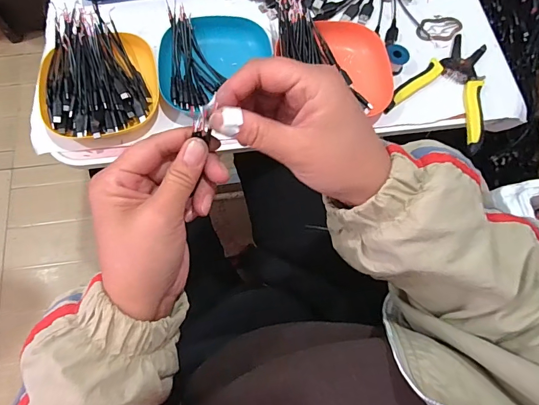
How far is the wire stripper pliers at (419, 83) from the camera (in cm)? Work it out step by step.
Edges: (386, 113), (485, 46)
Physical size across the line of sight ~ 14.9 cm
Size in the image = sqrt((485 - 386)**2 + (113 - 46)**2) = 120 px
Focal length ~ 390 px
Distance = focal length * physical size / size in the image = 390 * 14.9 / 120 = 48.4 cm
